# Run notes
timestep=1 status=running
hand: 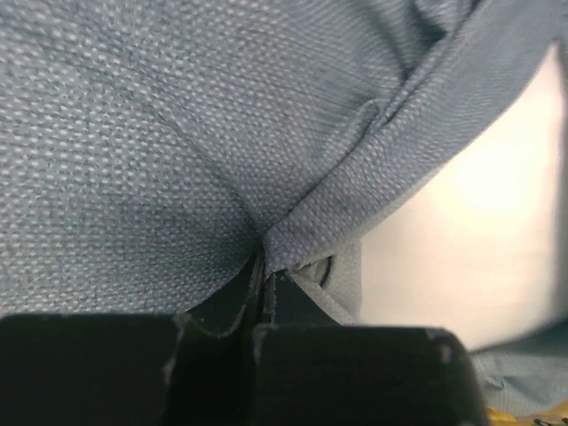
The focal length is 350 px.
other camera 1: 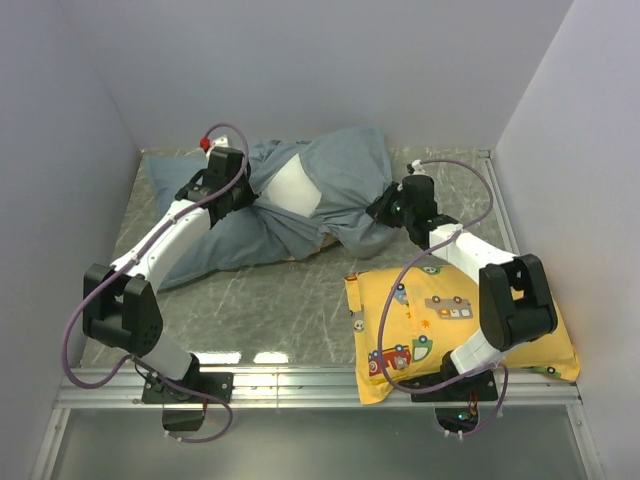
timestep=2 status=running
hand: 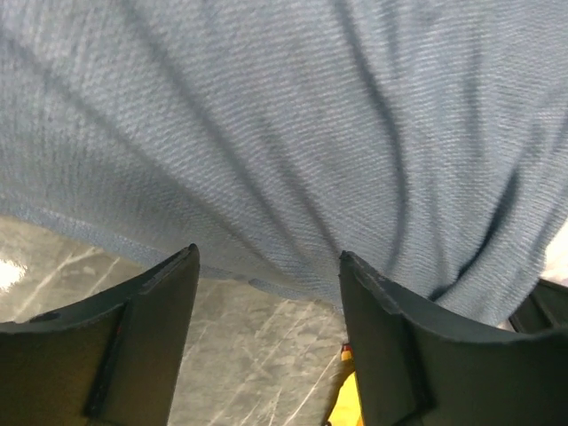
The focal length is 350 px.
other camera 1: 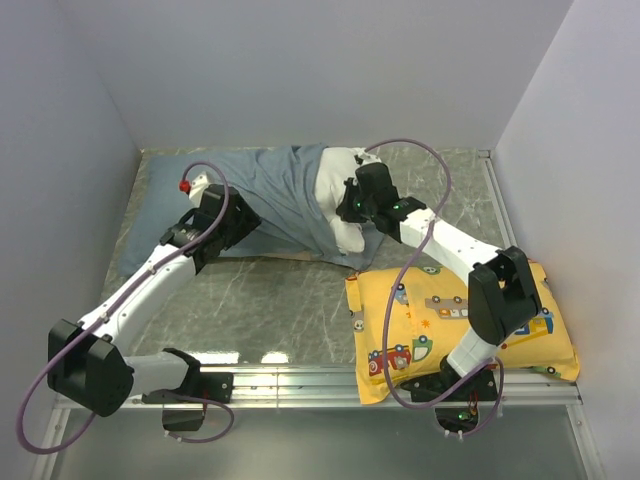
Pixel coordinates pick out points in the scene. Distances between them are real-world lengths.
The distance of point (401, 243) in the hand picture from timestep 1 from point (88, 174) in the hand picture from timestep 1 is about 13.7 cm.
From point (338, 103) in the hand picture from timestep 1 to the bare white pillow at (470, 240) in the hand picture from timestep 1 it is 10.8 cm.
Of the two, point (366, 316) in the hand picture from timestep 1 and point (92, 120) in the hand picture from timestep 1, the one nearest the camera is point (92, 120) in the hand picture from timestep 1.
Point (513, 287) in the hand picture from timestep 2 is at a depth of 23.4 cm.
